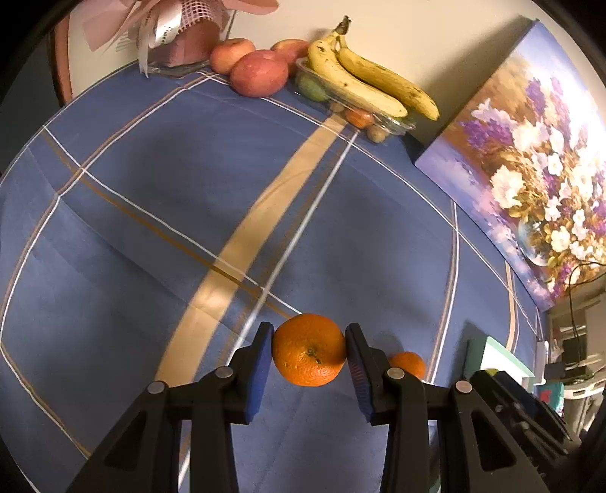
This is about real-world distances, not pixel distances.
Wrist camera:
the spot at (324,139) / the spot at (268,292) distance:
200mm
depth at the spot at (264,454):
133mm
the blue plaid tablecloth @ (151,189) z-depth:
164mm
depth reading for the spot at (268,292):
175mm
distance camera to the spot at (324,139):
255mm
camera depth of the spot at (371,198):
247mm
